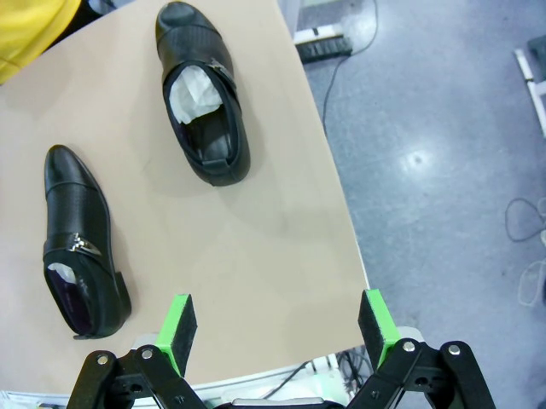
What's the depth of the spot at pixel 350,149 in this frame? Roughly is fine.

1.3 metres

What's the depth of the spot at pixel 310,288 in this frame? Roughly is fine.

0.4 metres

What's the depth of the spot at pixel 461,225 in this frame? Roughly is fine.

1.3 metres

What's the depth of the spot at pixel 202,354 in this frame? Roughly is fine.

0.4 metres

What's the depth of the spot at pixel 345,119 in this frame? Roughly is fine.

1.3 metres

What's the depth of the spot at pixel 338,193 in this frame? Roughly is fine.

0.4 metres

From the camera, how far is the spot at pixel 500,319? Roughly is fine.

1.3 metres

